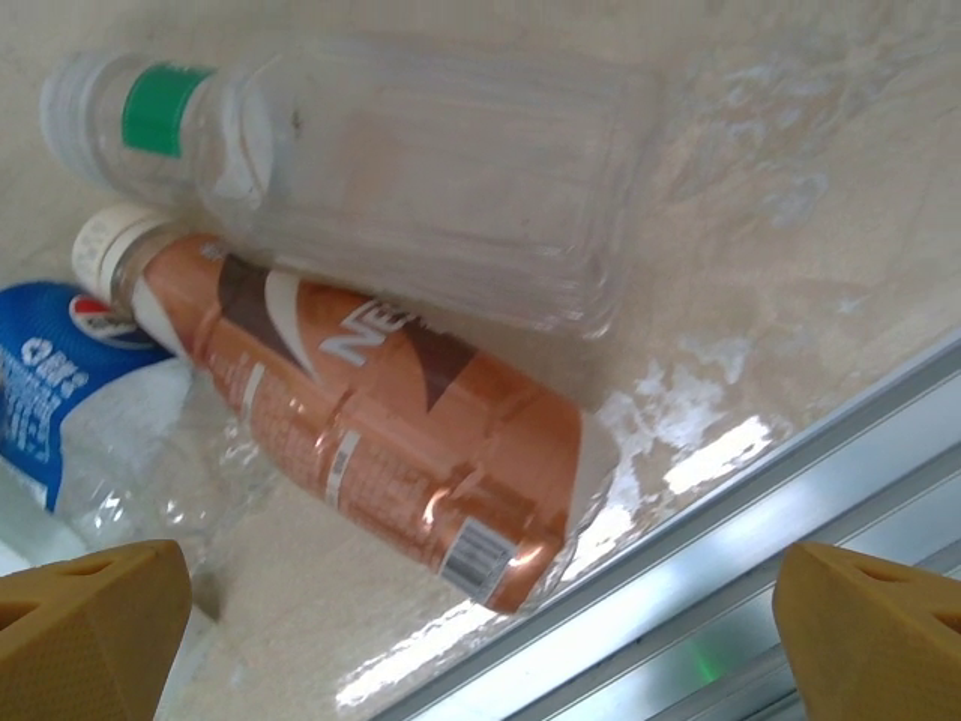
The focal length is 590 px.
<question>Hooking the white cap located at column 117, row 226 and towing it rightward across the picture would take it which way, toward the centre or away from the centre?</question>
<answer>toward the centre</answer>
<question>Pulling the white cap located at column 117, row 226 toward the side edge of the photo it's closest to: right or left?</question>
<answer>left</answer>
